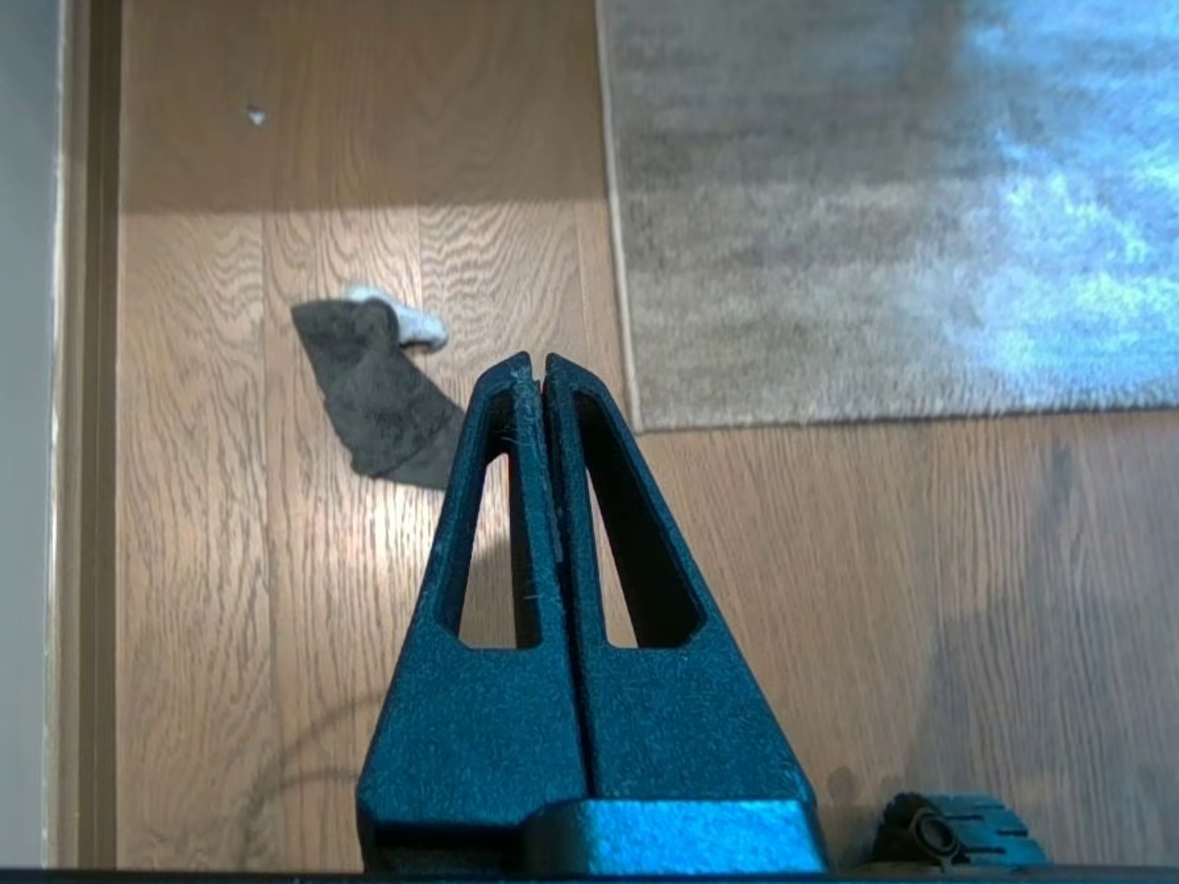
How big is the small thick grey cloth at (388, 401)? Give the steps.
Actual size ≈ 15.4 cm
Edge pixels: (342, 300), (428, 487)
Size in pixels = sqrt((428 - 342)^2 + (487 - 300)^2) = 206 px
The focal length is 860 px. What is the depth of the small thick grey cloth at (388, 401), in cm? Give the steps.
Distance = focal length * actual size / size in pixels = 860 * 15.4 / 206 = 64.3 cm
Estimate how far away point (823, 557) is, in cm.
66.1
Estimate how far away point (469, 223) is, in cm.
69.0
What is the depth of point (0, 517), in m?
0.523
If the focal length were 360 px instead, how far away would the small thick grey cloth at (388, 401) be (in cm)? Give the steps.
Distance = focal length * actual size / size in pixels = 360 * 15.4 / 206 = 26.9 cm
